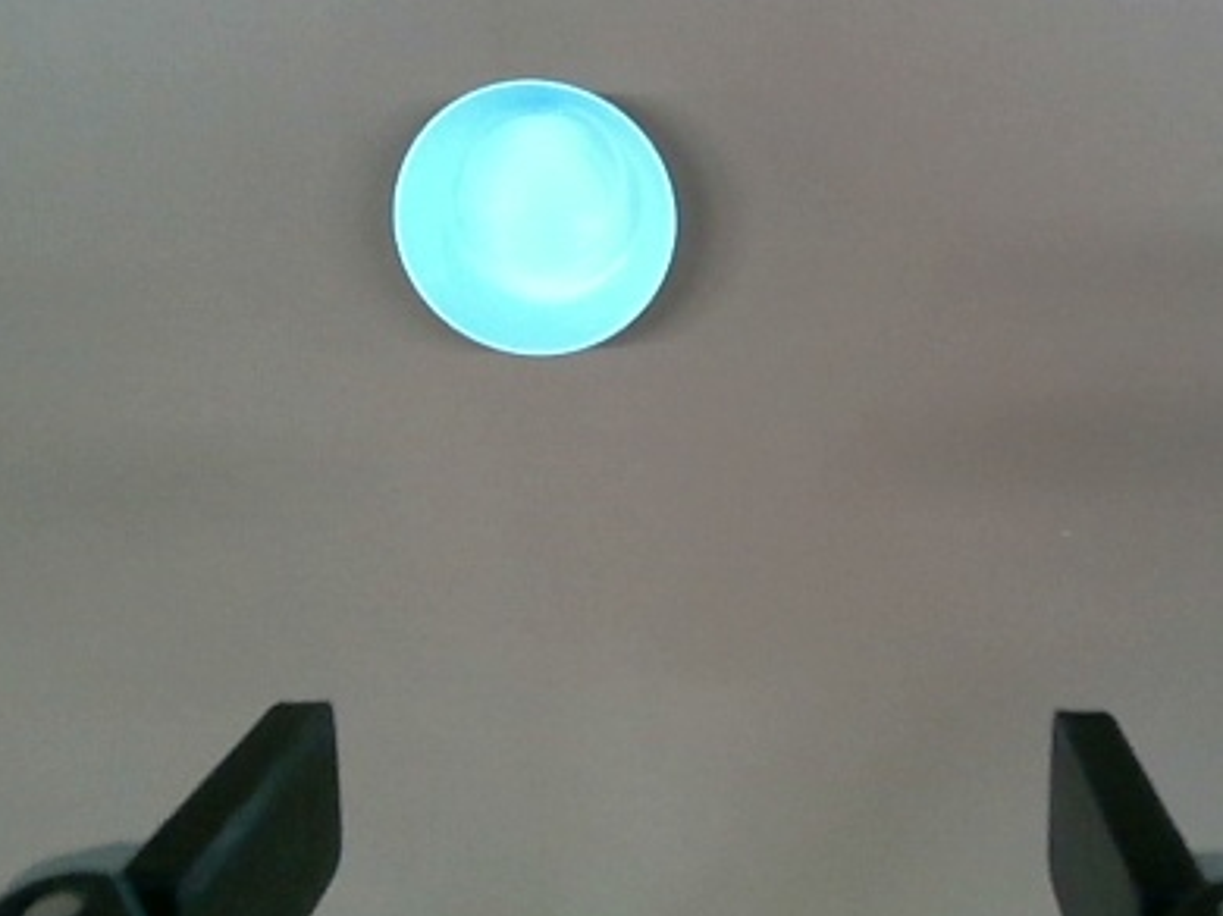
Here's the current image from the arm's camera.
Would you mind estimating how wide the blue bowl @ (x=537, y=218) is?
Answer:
~12.4 cm.
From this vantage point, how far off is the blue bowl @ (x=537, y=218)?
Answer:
~55.9 cm.
